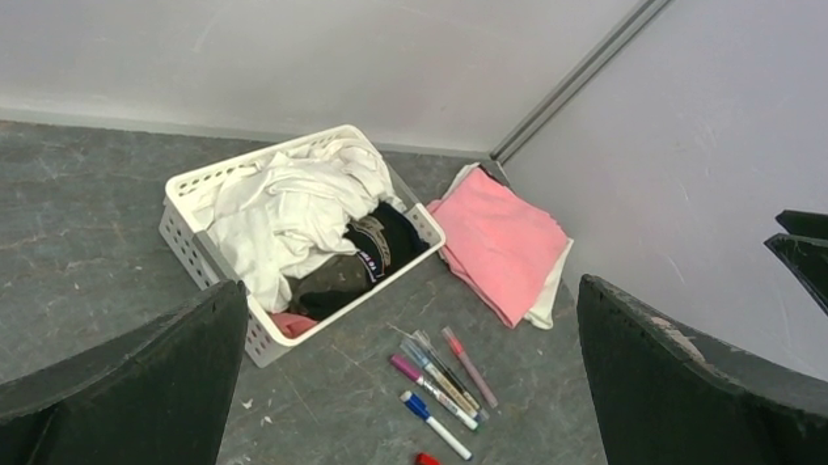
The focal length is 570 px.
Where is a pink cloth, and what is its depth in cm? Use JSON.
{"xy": [507, 240], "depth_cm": 89.4}
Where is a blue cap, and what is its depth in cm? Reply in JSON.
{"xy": [410, 400], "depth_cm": 65.6}
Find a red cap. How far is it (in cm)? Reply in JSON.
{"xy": [426, 461], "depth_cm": 62.2}
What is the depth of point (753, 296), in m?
0.798
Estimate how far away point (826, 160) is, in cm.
72.9
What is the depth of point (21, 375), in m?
0.469
